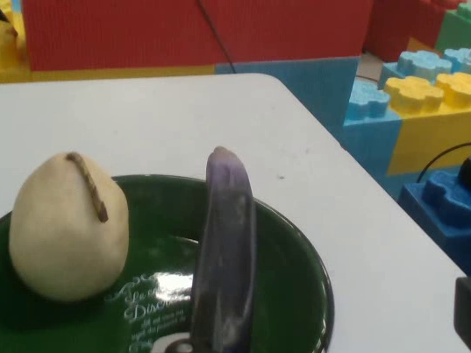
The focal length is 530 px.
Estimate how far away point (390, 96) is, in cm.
122.2
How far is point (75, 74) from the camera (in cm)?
84.7
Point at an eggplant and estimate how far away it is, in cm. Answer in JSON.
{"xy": [228, 254], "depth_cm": 31.5}
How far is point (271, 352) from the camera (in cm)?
31.5
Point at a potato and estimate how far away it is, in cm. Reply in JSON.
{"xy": [69, 229], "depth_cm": 29.4}
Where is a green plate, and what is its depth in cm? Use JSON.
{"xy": [306, 271], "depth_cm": 34.4}
